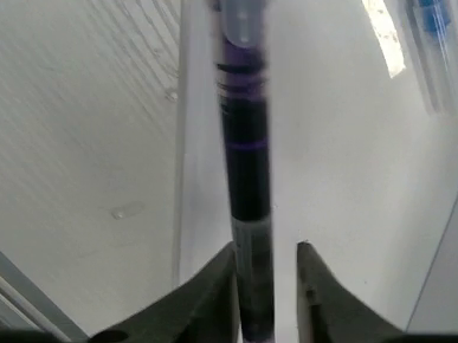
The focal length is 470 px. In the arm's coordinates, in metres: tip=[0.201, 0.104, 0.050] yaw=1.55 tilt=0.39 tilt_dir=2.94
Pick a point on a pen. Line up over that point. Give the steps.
Pen: pixel (239, 17)
Going straight down, the gripper lands at: (269, 250)
Error right in the picture ≈ -0.006 m
Error up in the picture ≈ 0.074 m
Picture right, in the arm's axes = (cos(yaw), sin(yaw)) = (cos(1.55), sin(1.55)) = (0.021, 1.000)
Picture up, in the arm's axes = (-sin(yaw), cos(yaw)) = (-1.000, 0.021)
Move = error right × picture right + error up × picture up = -0.006 × (0.021, 1.000) + 0.074 × (-1.000, 0.021) = (-0.074, -0.004) m
Target = tip + move = (0.201, 0.104) + (-0.074, -0.004) = (0.127, 0.100) m
Distance to move = √((-0.074)² + (-0.004)²) = 0.074 m
Lined up already (within 0.02 m)? 0.074 ≥ 0.02, so no
